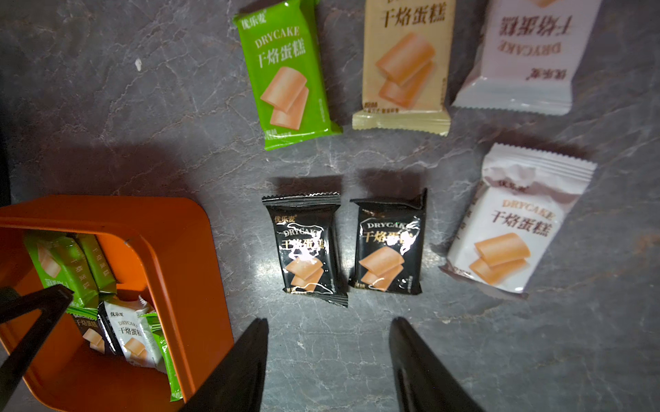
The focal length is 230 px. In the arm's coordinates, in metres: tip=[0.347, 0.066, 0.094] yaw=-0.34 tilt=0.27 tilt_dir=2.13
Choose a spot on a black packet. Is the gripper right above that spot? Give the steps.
Black packet: at (390, 219)
Going straight down, the gripper lands at: (351, 239)
Error right in the picture ≈ 0.025 m
Error up in the picture ≈ 0.025 m
Picture right, in the arm's axes = (cos(yaw), sin(yaw)) = (cos(-0.34), sin(-0.34)) = (0.943, -0.333)
Picture up, in the arm's axes = (-sin(yaw), cos(yaw)) = (0.333, 0.943)
Move = error right · picture right + error up · picture up = 0.025 · (0.943, -0.333) + 0.025 · (0.333, 0.943) = (0.032, 0.015) m
Target = tip + move = (0.347, 0.066) + (0.032, 0.015) = (0.379, 0.081) m
Length of the move = √(0.032² + 0.015²) = 0.035 m
Lined up (within 0.02 m)? 0.035 ≥ 0.02, so no
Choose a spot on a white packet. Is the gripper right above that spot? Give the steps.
White packet: at (532, 185)
Going straight down, the gripper lands at: (351, 239)
Error right in the picture ≈ 0.101 m
Error up in the picture ≈ 0.047 m
Picture right, in the arm's axes = (cos(yaw), sin(yaw)) = (cos(-0.34), sin(-0.34)) = (0.943, -0.333)
Picture up, in the arm's axes = (-sin(yaw), cos(yaw)) = (0.333, 0.943)
Move = error right · picture right + error up · picture up = 0.101 · (0.943, -0.333) + 0.047 · (0.333, 0.943) = (0.111, 0.011) m
Target = tip + move = (0.347, 0.066) + (0.111, 0.011) = (0.458, 0.077) m
Length of the move = √(0.111² + 0.011²) = 0.112 m
Lined up (within 0.02 m)? 0.112 ≥ 0.02, so no
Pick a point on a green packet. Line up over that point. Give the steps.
Green packet: at (276, 30)
Going straight down, the gripper lands at: (351, 239)
Error right in the picture ≈ -0.045 m
Error up in the picture ≈ 0.123 m
Picture right, in the arm's axes = (cos(yaw), sin(yaw)) = (cos(-0.34), sin(-0.34)) = (0.943, -0.333)
Picture up, in the arm's axes = (-sin(yaw), cos(yaw)) = (0.333, 0.943)
Move = error right · picture right + error up · picture up = -0.045 · (0.943, -0.333) + 0.123 · (0.333, 0.943) = (-0.001, 0.131) m
Target = tip + move = (0.347, 0.066) + (-0.001, 0.131) = (0.346, 0.197) m
Length of the move = √((-0.001)² + 0.131²) = 0.131 m
Lined up before moving (within 0.02 m)? 0.131 ≥ 0.02, so no
